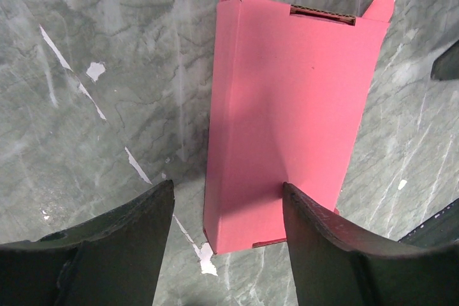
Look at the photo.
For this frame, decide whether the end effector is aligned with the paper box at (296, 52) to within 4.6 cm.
nope

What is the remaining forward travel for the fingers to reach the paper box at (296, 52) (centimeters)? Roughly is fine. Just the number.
3

